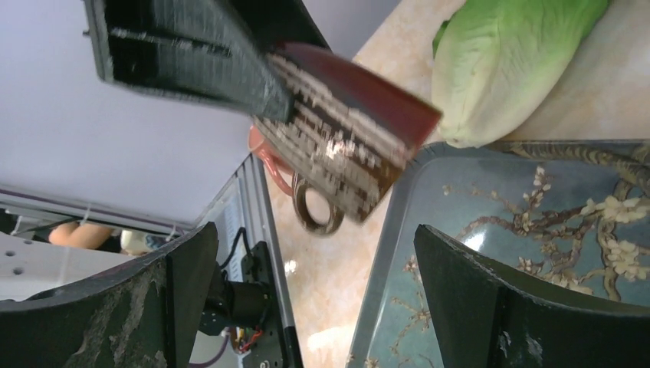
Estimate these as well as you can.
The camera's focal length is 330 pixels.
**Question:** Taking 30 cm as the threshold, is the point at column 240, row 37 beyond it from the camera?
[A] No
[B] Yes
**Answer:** A

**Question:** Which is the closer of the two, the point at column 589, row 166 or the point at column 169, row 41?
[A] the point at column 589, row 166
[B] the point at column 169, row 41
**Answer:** B

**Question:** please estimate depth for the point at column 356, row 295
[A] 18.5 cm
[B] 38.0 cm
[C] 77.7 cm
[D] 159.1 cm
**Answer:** B

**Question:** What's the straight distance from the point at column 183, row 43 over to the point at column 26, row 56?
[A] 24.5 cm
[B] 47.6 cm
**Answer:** B

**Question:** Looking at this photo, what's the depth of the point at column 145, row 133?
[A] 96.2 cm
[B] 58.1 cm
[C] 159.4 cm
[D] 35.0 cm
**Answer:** B

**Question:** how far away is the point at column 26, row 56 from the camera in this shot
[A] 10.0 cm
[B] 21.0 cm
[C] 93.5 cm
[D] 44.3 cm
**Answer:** D

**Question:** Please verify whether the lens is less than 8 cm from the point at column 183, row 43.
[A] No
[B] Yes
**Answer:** A

